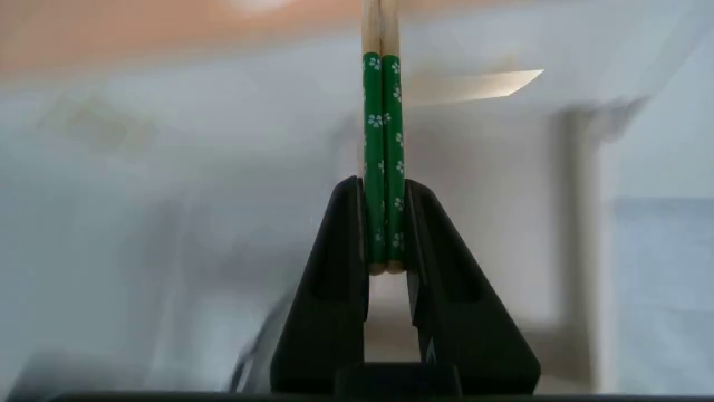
Query: By how much does the camera's distance to point x=548, y=304 exceed its distance to point x=571, y=31?
Result: 19.4 centimetres
Query: By how much does the camera's distance to point x=547, y=313 exceed its distance to point x=461, y=86?
Result: 8.3 centimetres
Query: By how much does the camera's distance to point x=536, y=161 exceed its distance to point x=489, y=45?
Result: 21.6 centimetres
Query: What's the camera depth reading for point x=505, y=162?
Result: 62.5 centimetres
